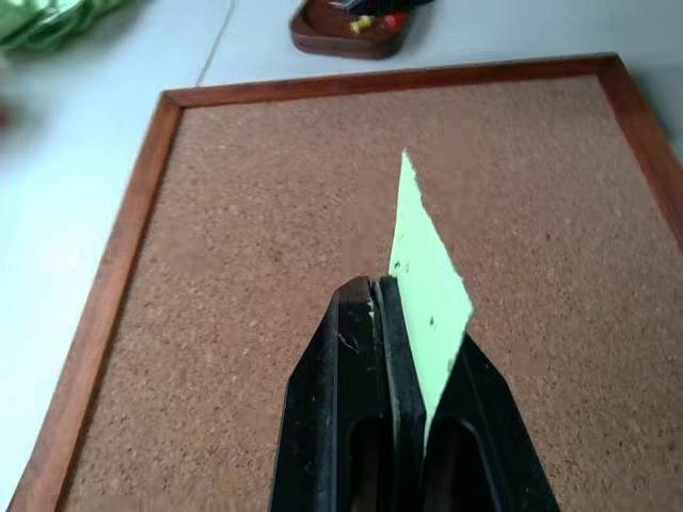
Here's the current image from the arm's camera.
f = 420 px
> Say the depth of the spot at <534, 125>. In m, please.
It's roughly 0.235 m from the lens.
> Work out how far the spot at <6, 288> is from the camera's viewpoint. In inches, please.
Estimated at 8.9 in.
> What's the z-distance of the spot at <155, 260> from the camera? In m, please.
About 0.215 m from the camera.
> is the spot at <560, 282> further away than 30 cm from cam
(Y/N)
N
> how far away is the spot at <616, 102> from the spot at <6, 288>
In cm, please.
The distance is about 35.2 cm.
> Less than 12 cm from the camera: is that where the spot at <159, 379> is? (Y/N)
N
